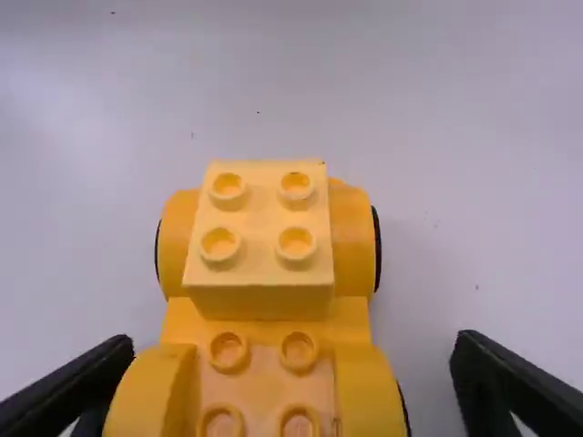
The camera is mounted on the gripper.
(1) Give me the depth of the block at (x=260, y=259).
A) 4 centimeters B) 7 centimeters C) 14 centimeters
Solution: B) 7 centimeters
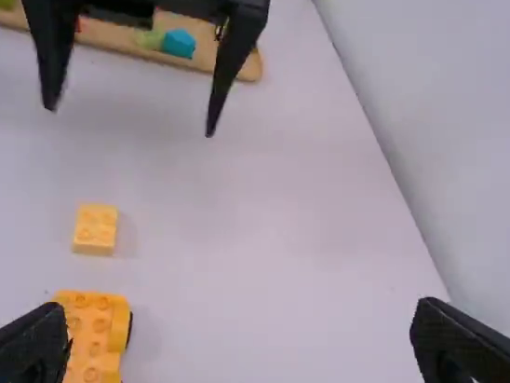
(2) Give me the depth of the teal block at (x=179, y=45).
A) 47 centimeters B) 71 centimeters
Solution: A) 47 centimeters
